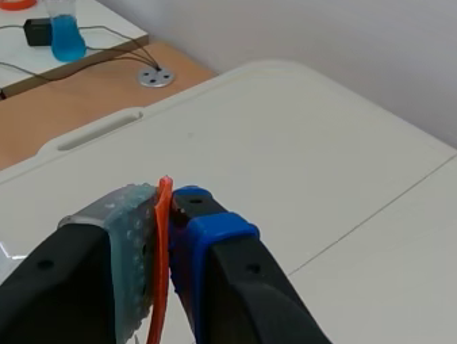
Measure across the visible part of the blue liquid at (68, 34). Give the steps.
Physical span: about 8.9 cm
Opposite edges: (68, 15), (68, 61)
Apparent span = 61 - 15 = 46 px
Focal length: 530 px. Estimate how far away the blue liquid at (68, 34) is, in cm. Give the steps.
Distance = focal length * physical span / apparent span = 530 * 8.9 / 46 = 102.5 cm
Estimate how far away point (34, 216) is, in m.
0.484
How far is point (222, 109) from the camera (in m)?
0.609
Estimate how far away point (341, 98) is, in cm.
63.0
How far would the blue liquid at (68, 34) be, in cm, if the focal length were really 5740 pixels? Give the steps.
Distance = focal length * physical span / apparent span = 5740 * 8.9 / 46 = 1110.6 cm
